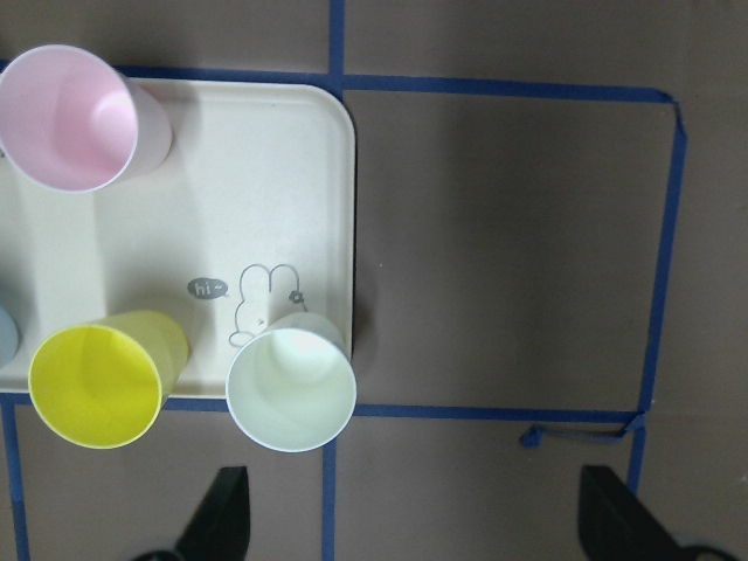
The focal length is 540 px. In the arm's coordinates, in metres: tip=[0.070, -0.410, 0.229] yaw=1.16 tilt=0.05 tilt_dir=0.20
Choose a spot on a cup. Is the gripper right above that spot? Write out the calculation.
Cup: pixel (82, 129)
Spot straight below the gripper: (387, 311)
Error right in the picture ≈ -0.192 m
Error up in the picture ≈ 0.131 m
Picture right, in the arm's axes = (cos(yaw), sin(yaw)) = (cos(1.16), sin(1.16)) = (0.399, 0.917)
Picture up, in the arm's axes = (-sin(yaw), cos(yaw)) = (-0.917, 0.399)
Move = error right × picture right + error up × picture up = -0.192 × (0.399, 0.917) + 0.131 × (-0.917, 0.399) = (-0.197, -0.124) m
Target = tip + move = (0.070, -0.410) + (-0.197, -0.124) = (-0.127, -0.534) m
Length of the move = √((-0.197)² + (-0.124)²) = 0.233 m
Lined up (within 0.02 m)? 0.233 ≥ 0.02, so no
